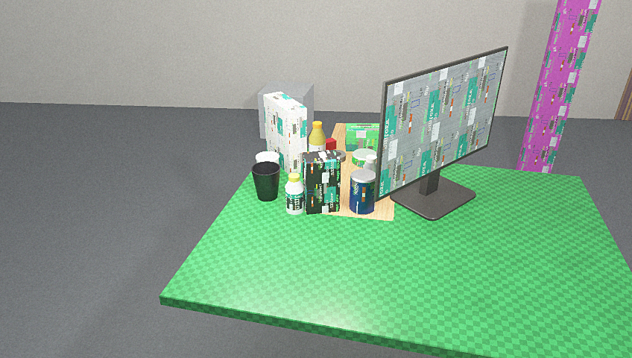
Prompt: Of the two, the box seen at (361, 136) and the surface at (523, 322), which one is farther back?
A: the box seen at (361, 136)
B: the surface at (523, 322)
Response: A

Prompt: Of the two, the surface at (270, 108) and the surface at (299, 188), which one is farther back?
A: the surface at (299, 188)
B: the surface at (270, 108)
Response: B

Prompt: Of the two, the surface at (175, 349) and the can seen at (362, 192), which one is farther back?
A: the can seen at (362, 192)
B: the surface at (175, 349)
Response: B

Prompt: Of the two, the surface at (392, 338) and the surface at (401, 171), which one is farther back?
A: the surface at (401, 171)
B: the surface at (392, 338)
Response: A

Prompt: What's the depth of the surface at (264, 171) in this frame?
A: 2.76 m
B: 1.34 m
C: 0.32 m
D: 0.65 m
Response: B

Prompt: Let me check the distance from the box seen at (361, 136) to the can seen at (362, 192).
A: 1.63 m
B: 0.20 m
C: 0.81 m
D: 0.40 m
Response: D

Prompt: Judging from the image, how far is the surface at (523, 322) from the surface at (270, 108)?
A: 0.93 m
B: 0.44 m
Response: A

